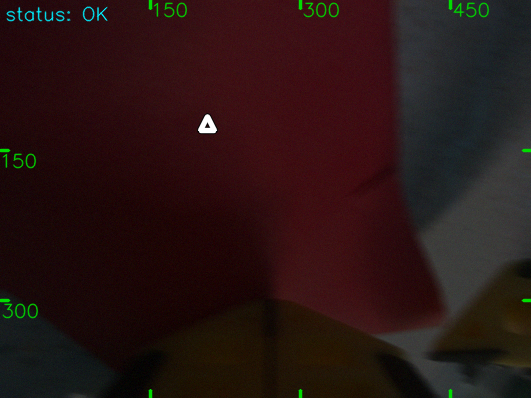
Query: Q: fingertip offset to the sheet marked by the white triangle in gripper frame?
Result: left 0.012 metres, then up 0.057 metres, then back 0.006 metres
